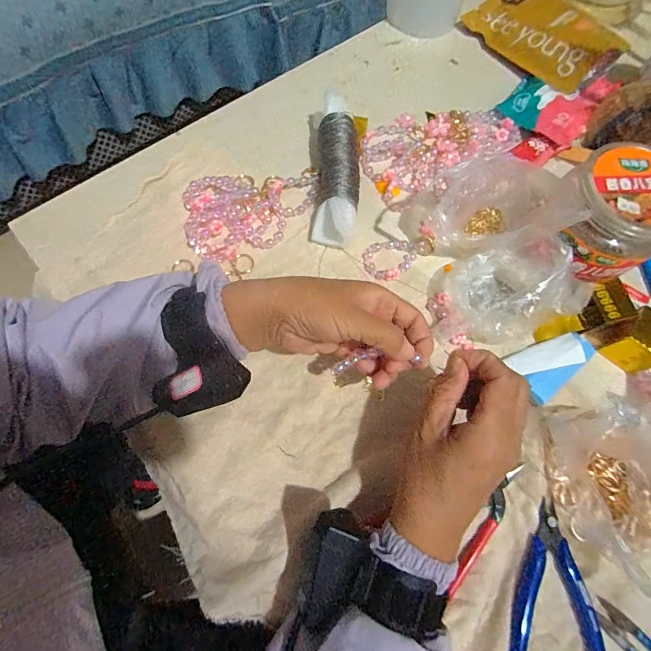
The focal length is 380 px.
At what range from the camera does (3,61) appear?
67.2 centimetres

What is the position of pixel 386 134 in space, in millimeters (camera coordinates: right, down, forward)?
(75, -235, 471)

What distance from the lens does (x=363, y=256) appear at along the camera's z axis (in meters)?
0.411

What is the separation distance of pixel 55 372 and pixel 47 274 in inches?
6.50

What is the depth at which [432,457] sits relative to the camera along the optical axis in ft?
0.835

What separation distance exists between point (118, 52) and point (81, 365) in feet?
2.590

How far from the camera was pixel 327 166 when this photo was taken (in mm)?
423

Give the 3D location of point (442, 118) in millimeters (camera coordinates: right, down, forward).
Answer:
(144, -255, 472)

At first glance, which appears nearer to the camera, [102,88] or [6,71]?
[6,71]

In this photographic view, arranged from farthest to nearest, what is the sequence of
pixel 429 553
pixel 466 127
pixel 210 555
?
pixel 466 127
pixel 210 555
pixel 429 553

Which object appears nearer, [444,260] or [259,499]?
[259,499]

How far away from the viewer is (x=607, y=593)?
310 millimetres

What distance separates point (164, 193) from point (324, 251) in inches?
7.45

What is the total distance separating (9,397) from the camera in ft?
0.881

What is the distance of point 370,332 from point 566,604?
0.270 meters

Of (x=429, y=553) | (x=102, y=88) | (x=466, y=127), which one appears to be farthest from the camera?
(x=102, y=88)

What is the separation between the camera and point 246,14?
0.858 metres

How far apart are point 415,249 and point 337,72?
282 millimetres

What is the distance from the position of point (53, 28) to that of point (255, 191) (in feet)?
2.057

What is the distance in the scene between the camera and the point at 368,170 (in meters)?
0.450

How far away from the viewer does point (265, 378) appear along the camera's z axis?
0.363 meters

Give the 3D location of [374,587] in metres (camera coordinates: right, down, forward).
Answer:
(0.032, 0.172, 0.251)
